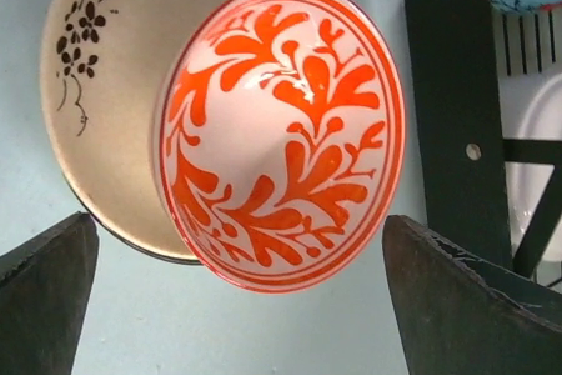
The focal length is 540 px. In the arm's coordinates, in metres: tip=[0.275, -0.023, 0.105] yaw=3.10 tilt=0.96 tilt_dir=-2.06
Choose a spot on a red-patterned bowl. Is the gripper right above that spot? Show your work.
Red-patterned bowl: pixel (277, 125)
Where the gripper would land: (181, 213)
Offset right in the image ≈ 0.067 m
Offset up in the image ≈ 0.031 m
Image right, in the arm's axes = (cos(yaw), sin(yaw)) = (cos(3.10), sin(3.10)) = (-0.999, 0.042)
Image up, in the arm's axes = (-sin(yaw), cos(yaw)) = (-0.042, -0.999)
Move = offset right × image right + offset up × image up = 0.067 × (-0.999, 0.042) + 0.031 × (-0.042, -0.999) = (-0.068, -0.028) m
Goal = tip + move = (0.275, -0.023) + (-0.068, -0.028) = (0.207, -0.051) m
Distance to move = √((-0.068)² + (-0.028)²) = 0.074 m
Lined up (within 0.02 m)? 0.074 ≥ 0.02, so no
